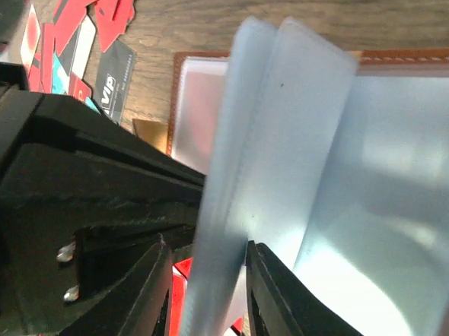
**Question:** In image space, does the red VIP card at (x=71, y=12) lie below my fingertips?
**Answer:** No.

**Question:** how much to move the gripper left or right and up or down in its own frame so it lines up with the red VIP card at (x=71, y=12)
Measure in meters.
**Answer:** Left: 0.135 meters, up: 0.075 meters.

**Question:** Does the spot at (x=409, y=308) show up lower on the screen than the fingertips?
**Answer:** Yes.

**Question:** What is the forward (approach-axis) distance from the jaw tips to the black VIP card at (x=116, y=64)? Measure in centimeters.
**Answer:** 16.3 centimeters.

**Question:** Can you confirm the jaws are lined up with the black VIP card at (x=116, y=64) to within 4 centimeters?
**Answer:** No.

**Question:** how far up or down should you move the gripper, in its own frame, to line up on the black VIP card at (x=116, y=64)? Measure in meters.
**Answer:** Up: 0.037 meters.

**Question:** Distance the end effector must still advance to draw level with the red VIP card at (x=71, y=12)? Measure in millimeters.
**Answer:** 245 millimeters.

